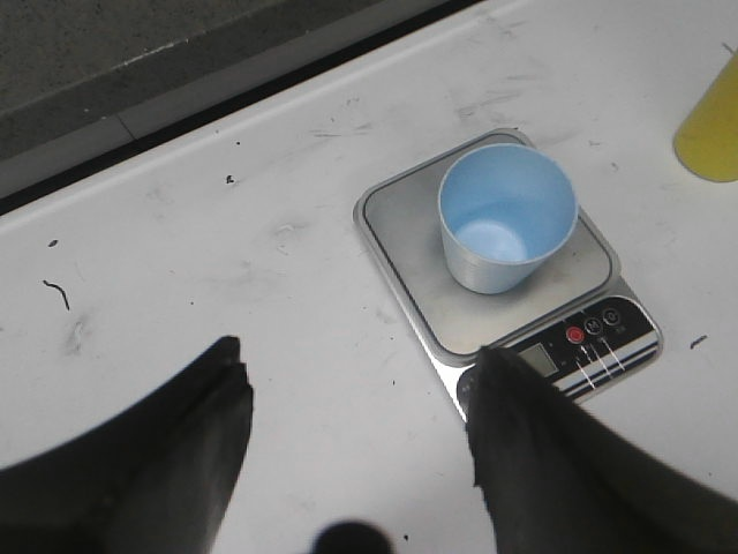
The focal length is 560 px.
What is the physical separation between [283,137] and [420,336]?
0.704 feet

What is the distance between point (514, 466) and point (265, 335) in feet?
1.10

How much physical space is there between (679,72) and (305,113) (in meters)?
0.33

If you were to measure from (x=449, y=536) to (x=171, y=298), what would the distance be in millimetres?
257

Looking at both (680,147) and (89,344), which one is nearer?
(89,344)

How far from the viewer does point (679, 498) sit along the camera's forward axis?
6.7cm

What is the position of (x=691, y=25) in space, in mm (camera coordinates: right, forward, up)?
(289, 512, 202)

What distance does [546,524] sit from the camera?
86mm

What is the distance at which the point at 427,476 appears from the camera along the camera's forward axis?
0.37 meters

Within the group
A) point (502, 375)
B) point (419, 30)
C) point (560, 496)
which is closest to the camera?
point (560, 496)

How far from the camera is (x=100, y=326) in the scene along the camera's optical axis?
0.42 metres

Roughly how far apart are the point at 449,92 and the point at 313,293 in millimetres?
215

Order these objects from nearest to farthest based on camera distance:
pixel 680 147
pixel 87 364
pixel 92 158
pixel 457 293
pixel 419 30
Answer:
1. pixel 457 293
2. pixel 87 364
3. pixel 680 147
4. pixel 92 158
5. pixel 419 30

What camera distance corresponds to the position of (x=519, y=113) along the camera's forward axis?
0.48 metres

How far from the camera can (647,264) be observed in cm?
42.1

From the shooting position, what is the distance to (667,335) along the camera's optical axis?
39.9 centimetres

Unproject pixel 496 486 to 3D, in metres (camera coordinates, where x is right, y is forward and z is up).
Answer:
(0.023, 0.105, -0.043)

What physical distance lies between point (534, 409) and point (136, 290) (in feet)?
1.31

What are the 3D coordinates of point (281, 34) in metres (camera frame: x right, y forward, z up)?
(-0.069, 0.443, 0.169)

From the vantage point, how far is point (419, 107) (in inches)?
19.33

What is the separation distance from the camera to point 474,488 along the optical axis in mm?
366

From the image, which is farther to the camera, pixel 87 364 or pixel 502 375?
pixel 87 364

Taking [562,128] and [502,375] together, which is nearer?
[502,375]
